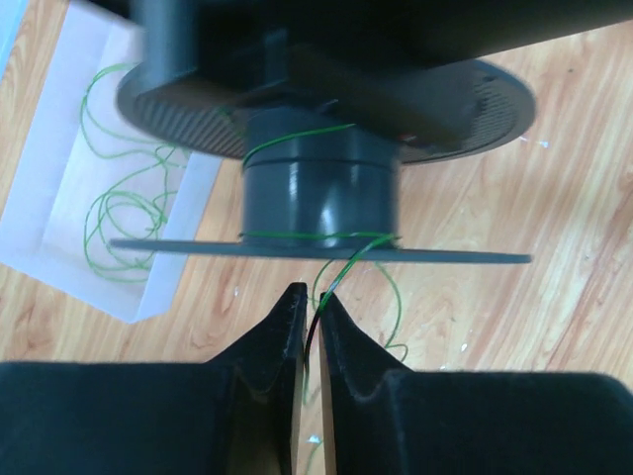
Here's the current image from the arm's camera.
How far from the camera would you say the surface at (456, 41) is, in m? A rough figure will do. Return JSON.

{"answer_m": 0.07}

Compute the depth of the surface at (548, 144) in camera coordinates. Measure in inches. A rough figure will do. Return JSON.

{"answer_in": 14}

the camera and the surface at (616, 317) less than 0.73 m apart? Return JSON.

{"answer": true}

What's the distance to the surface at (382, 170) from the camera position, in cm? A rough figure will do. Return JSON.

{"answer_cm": 20}

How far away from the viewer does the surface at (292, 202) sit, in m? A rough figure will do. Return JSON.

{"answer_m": 0.19}

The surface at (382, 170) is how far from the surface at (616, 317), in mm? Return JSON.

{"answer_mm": 290}

